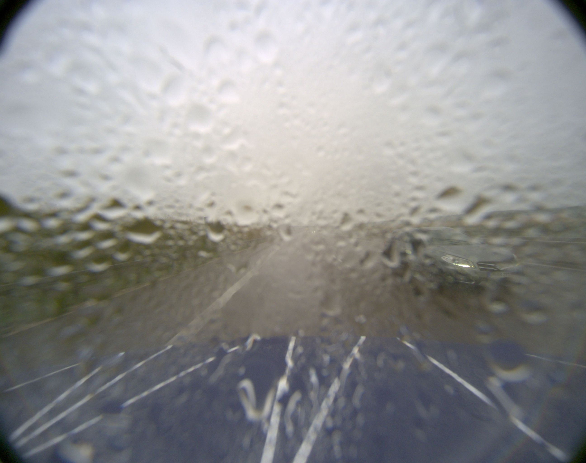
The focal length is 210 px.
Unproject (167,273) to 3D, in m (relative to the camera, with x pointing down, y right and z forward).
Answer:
(1.73, -5.49, 8.89)

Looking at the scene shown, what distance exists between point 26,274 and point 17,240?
2.43m

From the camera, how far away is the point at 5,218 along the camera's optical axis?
27.8ft

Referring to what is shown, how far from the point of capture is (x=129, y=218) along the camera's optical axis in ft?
50.3

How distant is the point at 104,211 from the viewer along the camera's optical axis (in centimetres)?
1357

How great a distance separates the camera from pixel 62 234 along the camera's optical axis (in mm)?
9537

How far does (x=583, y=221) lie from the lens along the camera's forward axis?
2313 centimetres

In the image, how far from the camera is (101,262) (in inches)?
354

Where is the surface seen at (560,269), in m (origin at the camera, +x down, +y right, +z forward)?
(1.27, 9.39, 7.27)

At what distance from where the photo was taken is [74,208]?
39.1 feet

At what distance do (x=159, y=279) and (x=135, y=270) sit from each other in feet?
4.42

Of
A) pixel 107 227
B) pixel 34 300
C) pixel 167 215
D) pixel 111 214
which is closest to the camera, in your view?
pixel 34 300

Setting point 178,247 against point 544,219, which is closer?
point 178,247

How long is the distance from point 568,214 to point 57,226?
5401 cm

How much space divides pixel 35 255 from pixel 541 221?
154 ft

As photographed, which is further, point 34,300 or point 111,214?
point 111,214

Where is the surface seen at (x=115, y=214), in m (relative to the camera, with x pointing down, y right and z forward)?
(-1.35, -12.36, 14.28)

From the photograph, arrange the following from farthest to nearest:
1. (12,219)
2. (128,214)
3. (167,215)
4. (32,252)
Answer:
1. (167,215)
2. (128,214)
3. (12,219)
4. (32,252)

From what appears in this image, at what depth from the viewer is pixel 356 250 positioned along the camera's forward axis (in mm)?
12390

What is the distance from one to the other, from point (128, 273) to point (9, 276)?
3606 mm

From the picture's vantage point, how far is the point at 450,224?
4466 centimetres

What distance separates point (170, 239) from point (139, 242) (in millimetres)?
3513

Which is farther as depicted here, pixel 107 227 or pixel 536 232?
pixel 536 232
